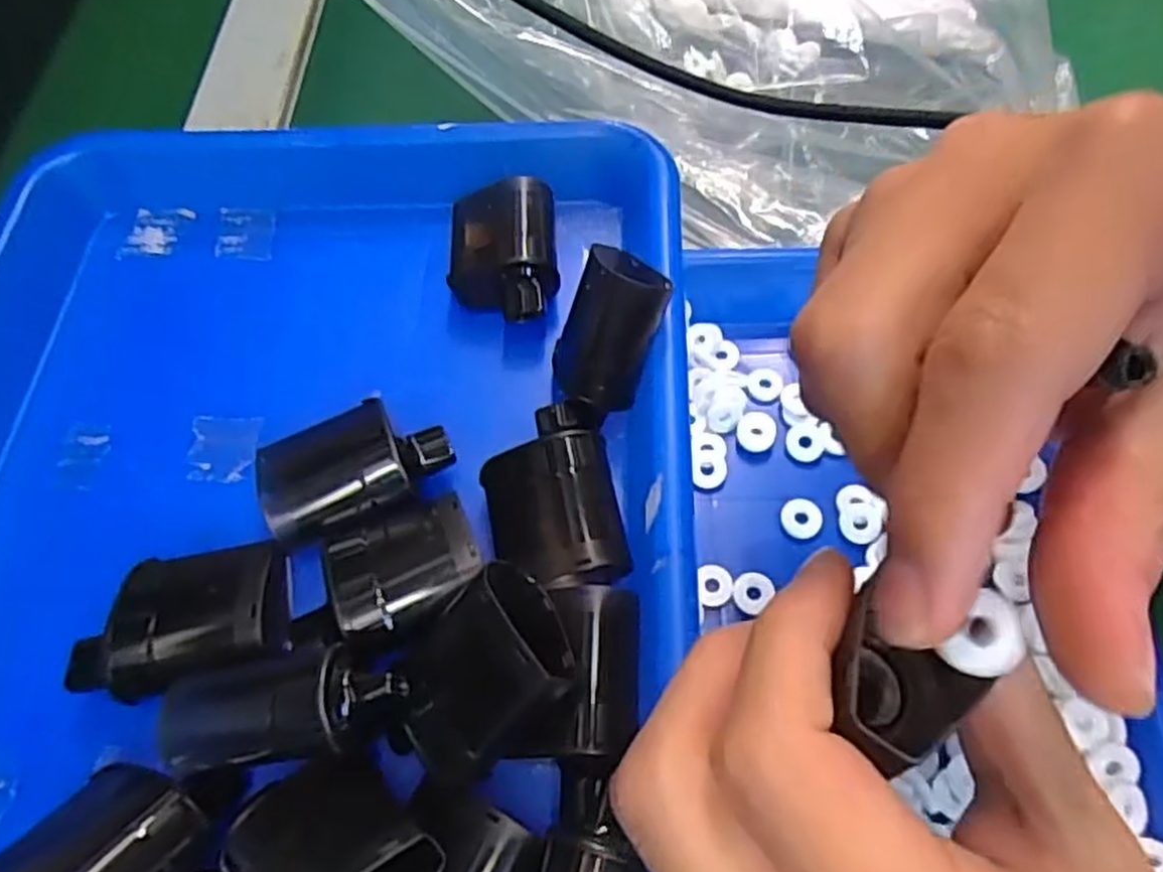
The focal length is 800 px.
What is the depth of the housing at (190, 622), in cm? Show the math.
Edge pixels: (67, 664), (288, 579)
Physical span ~ 6.7 cm
Span in pixels = sqrt((288 - 67)**2 + (664 - 579)**2) = 237 px
Depth = focal length * physical span / span in pixels = 800 * 6.7 / 237 = 22.6 cm
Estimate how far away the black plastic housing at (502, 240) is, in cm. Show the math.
Edge pixels: (508, 177), (508, 322)
Physical span ~ 5.1 cm
Span in pixels = 322 - 177 = 145 px
Depth = focal length * physical span / span in pixels = 800 * 5.1 / 145 = 28.1 cm
